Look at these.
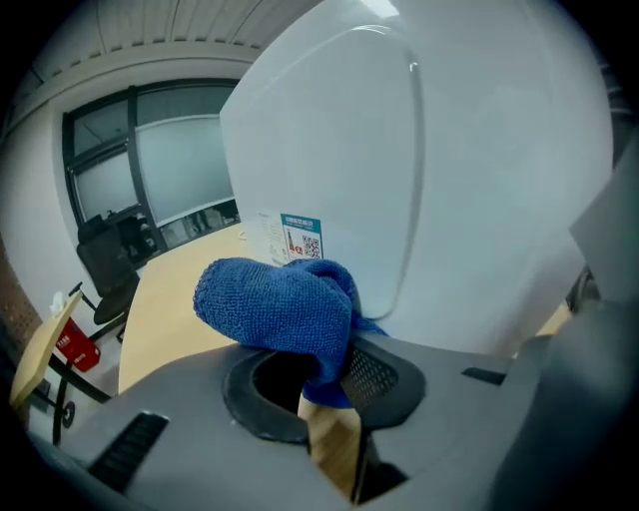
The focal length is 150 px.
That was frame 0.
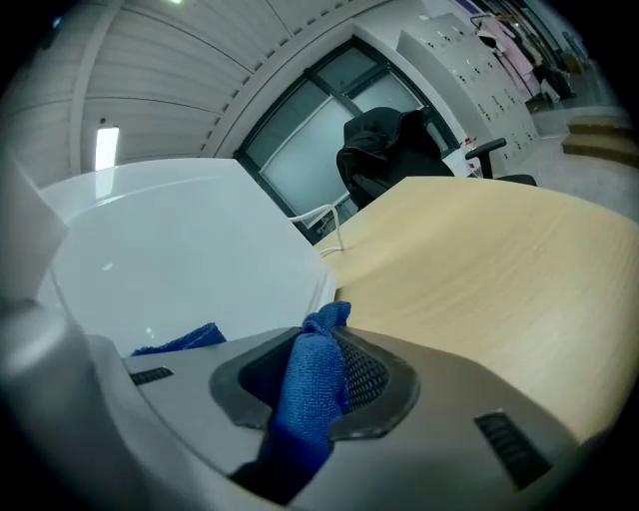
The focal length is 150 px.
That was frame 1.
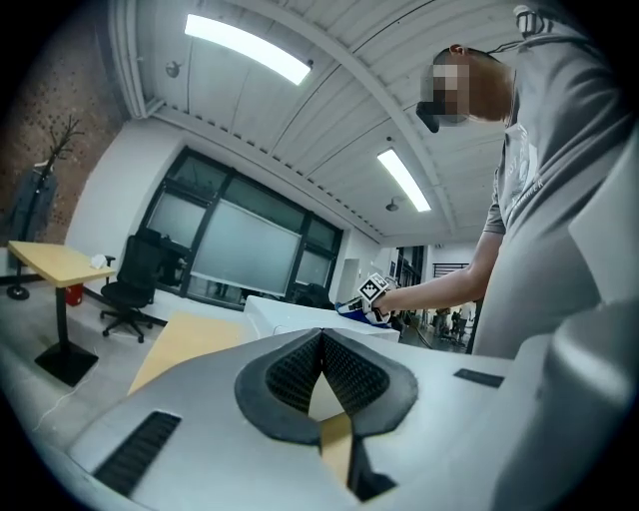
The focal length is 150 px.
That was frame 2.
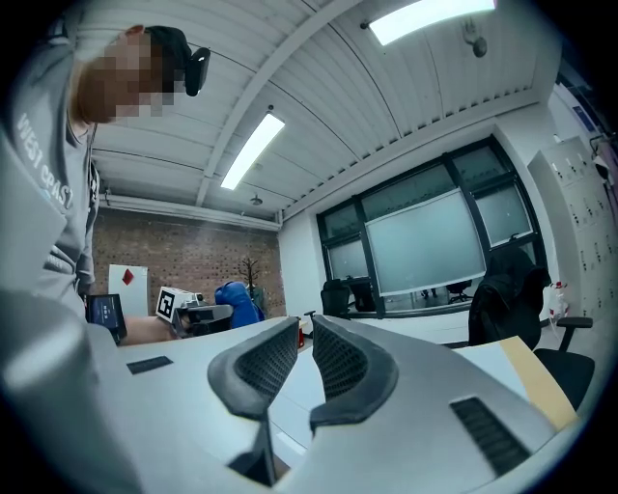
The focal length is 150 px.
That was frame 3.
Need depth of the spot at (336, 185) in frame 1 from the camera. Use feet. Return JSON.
{"estimate_ft": 7}
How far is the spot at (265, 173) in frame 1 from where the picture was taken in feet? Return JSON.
{"estimate_ft": 8}
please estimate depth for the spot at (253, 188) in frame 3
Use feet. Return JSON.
{"estimate_ft": 8}
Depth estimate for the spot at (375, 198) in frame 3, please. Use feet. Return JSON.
{"estimate_ft": 8}
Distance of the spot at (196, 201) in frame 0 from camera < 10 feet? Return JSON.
{"estimate": true}
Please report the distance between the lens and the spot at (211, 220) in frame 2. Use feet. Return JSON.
{"estimate_ft": 7}
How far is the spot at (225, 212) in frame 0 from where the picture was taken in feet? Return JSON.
{"estimate_ft": 7}
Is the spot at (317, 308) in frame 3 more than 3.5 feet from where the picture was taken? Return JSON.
{"estimate": true}
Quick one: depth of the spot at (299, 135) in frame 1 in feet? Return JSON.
{"estimate_ft": 6}
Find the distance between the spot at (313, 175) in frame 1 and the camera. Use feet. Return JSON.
{"estimate_ft": 7}
